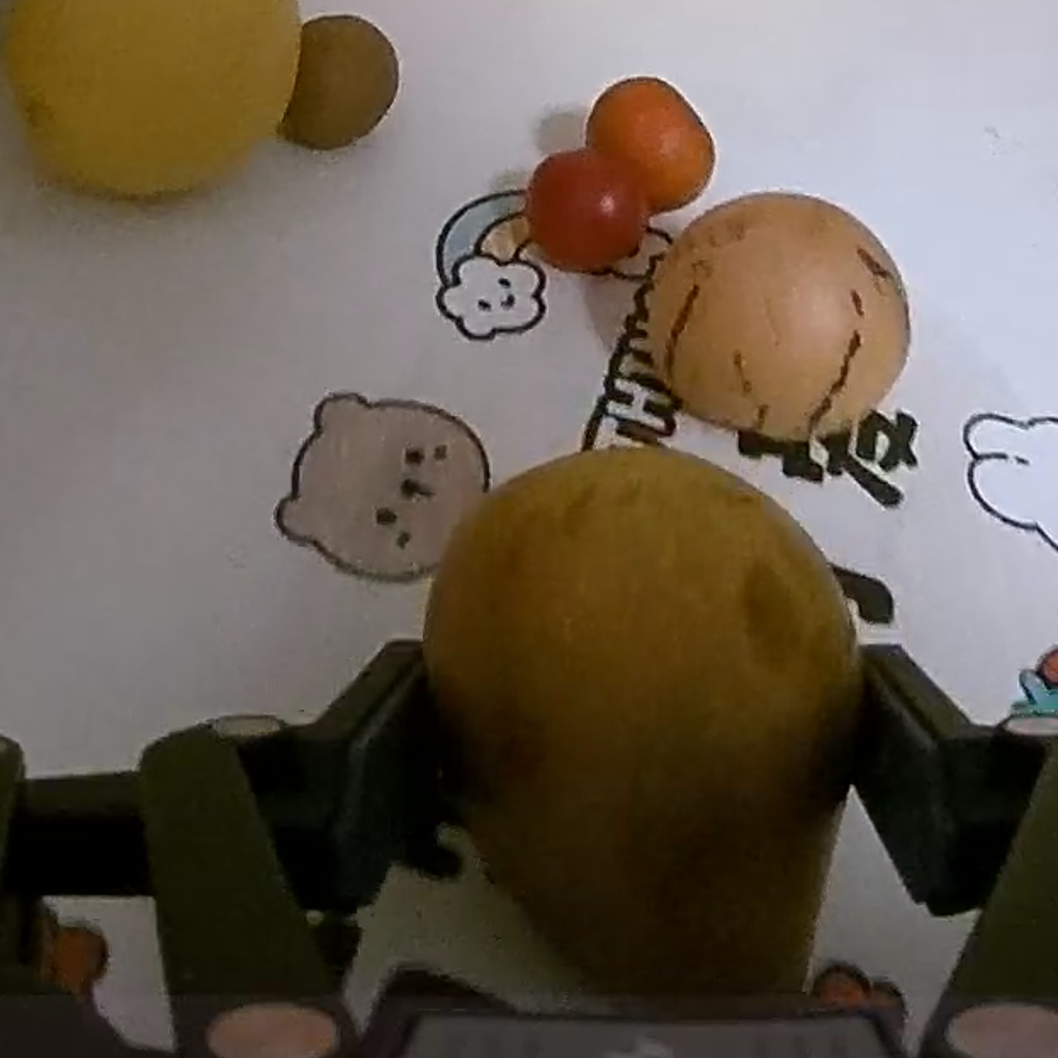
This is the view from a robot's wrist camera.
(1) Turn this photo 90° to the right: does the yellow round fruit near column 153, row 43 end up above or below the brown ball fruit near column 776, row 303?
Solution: Above.
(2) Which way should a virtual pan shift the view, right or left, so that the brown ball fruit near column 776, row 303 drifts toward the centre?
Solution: Right.
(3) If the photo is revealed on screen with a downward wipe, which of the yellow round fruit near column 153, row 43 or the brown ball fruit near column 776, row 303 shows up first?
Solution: The yellow round fruit.
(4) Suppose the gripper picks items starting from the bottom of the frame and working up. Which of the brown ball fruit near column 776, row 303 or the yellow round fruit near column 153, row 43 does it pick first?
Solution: The brown ball fruit.
